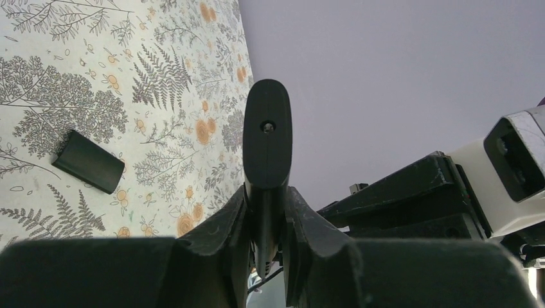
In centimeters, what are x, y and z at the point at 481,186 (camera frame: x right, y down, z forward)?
(13.1, 1.9, 17.2)

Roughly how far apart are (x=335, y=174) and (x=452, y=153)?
26.51 inches

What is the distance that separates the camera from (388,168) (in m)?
0.82

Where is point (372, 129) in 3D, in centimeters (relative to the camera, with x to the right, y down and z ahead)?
(28.6, -8.0, 80.1)

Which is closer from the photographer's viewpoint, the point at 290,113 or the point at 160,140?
the point at 290,113

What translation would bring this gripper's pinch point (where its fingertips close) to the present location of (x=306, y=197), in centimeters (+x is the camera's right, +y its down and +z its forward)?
(11.0, 11.5, 75.2)

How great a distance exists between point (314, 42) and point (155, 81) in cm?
53.4

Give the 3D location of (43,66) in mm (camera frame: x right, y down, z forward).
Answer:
(-203, -80, 240)

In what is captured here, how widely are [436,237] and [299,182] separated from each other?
72.8cm

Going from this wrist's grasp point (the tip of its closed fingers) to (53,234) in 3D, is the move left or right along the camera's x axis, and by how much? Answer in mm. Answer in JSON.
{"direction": "left", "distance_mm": 184}

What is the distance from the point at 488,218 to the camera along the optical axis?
168 mm

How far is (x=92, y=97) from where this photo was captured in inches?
11.19

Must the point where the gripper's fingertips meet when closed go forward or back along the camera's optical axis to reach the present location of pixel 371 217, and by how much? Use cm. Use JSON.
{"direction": "forward", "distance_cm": 5.2}

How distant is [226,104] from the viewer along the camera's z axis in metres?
0.61

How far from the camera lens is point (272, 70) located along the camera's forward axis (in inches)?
32.64

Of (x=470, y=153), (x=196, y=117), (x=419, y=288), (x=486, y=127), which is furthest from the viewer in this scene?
(x=486, y=127)

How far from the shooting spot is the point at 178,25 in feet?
1.52

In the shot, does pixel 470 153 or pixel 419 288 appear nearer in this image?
pixel 419 288

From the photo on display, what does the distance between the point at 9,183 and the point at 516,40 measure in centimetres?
96.8

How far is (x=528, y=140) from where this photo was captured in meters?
0.14

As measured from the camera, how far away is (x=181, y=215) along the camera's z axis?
0.40m

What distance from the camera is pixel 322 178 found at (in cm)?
87.2

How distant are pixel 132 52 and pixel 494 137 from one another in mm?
383

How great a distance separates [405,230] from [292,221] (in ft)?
0.39

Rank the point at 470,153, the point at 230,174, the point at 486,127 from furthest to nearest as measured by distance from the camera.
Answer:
the point at 486,127 > the point at 230,174 > the point at 470,153

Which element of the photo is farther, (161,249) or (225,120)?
(225,120)

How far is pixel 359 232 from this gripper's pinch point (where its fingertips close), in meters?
0.08
